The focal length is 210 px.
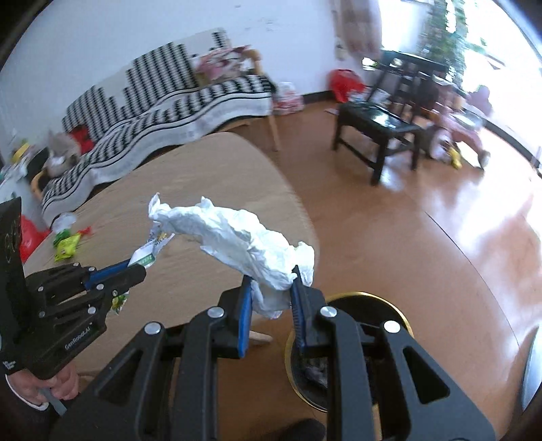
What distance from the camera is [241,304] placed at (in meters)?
0.083

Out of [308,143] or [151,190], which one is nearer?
[151,190]

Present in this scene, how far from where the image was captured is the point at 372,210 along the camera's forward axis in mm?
818

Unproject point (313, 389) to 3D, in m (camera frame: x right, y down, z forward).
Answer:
(0.097, 0.388, 0.362)

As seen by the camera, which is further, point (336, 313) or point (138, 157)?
point (138, 157)

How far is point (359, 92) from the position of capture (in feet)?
5.240

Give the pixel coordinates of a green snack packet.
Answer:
[68,246]

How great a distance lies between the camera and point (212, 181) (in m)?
0.375

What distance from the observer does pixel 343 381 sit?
43 millimetres

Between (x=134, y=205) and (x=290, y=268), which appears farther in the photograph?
(x=134, y=205)

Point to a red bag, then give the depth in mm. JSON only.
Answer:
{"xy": [344, 83], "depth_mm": 1599}

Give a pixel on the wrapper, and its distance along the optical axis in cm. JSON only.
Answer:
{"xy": [148, 252], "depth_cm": 16.9}

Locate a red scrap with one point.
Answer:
(86, 230)

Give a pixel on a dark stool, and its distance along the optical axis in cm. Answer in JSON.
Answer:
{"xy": [375, 126], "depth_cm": 78.5}

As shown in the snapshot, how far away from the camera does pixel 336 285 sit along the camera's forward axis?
2.110 ft

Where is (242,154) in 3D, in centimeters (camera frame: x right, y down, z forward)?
(-6.3, -14.5, 42.2)

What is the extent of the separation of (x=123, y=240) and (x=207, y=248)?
0.317 m

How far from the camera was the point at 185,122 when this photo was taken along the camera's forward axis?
859 mm

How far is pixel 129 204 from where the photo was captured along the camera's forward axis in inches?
15.47

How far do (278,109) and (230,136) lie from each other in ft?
4.446

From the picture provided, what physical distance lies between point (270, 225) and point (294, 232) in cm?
3.6

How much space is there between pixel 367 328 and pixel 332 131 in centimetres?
149.7

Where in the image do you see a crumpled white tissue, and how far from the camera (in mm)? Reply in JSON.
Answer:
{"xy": [237, 237], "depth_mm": 110}
